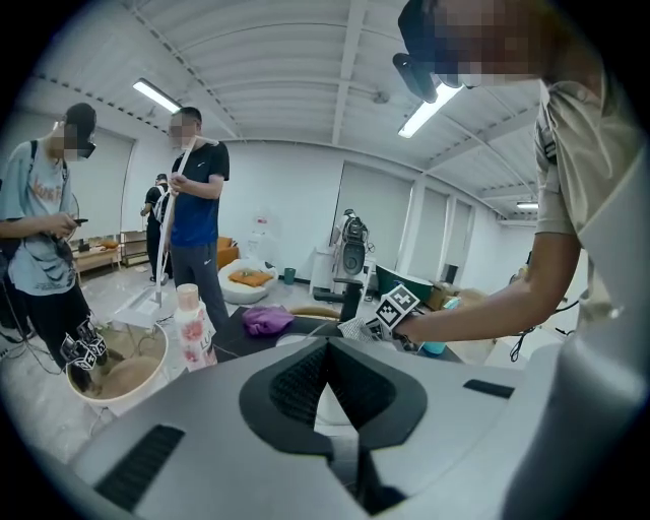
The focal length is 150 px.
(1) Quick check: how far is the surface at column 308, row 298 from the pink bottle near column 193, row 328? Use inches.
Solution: about 92.9 inches
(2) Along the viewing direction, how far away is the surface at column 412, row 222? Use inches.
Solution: about 114.1 inches
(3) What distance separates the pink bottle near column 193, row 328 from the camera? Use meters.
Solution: about 0.171 meters
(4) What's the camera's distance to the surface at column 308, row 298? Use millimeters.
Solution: about 2465 millimeters
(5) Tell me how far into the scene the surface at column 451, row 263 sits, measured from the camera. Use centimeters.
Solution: about 309.3 centimeters
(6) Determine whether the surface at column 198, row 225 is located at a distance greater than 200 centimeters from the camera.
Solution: no
